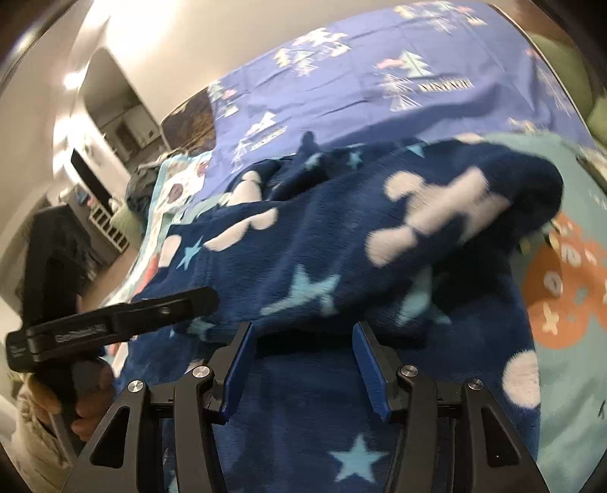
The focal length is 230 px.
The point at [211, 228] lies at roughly 0.265 m from the camera.
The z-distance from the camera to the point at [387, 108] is 0.472 m.
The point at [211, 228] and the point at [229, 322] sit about 0.157 m from each other.
